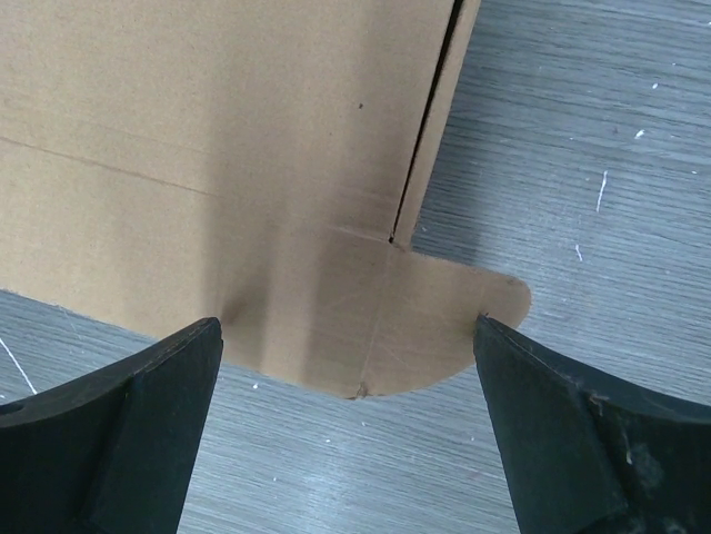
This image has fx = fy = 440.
The estimated depth of the spot at (710, 394) from the camera is 0.20 m.
The estimated depth of the spot at (673, 183) from the camera is 0.17 m.
The estimated depth of the spot at (323, 183) from the camera is 0.13 m.
The estimated depth of the spot at (199, 35) from the camera is 0.13 m.
The estimated depth of the spot at (544, 230) from the camera is 0.19 m.
